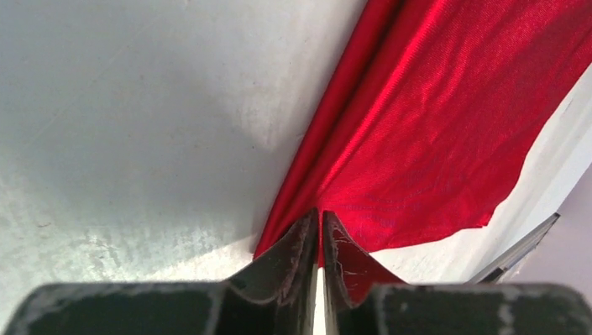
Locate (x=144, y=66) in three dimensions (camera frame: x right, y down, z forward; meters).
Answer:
(-0.033, -0.022, 0.082)

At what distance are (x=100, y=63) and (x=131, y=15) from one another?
0.01 metres

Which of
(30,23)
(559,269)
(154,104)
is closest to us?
(30,23)

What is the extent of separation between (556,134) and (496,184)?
0.372ft

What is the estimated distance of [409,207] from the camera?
0.20m

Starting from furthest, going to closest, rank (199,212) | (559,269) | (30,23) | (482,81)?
(559,269) → (482,81) → (199,212) → (30,23)

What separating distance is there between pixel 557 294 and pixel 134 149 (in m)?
0.09

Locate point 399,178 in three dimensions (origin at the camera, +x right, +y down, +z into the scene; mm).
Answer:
(51, 5, 175)

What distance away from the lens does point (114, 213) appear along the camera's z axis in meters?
0.10

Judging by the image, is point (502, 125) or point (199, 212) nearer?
point (199, 212)

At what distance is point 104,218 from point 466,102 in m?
0.16

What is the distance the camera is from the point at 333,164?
0.13 meters

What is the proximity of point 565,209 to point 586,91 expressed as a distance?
451 millimetres

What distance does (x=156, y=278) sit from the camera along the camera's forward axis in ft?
0.40

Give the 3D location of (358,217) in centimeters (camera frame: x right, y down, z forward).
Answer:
(3.1, 2.4, 17.3)

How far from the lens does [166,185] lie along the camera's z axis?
0.336 feet

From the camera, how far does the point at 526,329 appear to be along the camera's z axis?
0.097ft

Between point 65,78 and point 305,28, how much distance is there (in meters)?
0.06

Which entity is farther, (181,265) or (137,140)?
(181,265)

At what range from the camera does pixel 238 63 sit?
0.10m

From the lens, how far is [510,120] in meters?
0.22

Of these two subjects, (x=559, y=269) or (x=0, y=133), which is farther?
(x=559, y=269)

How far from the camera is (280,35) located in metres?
0.10
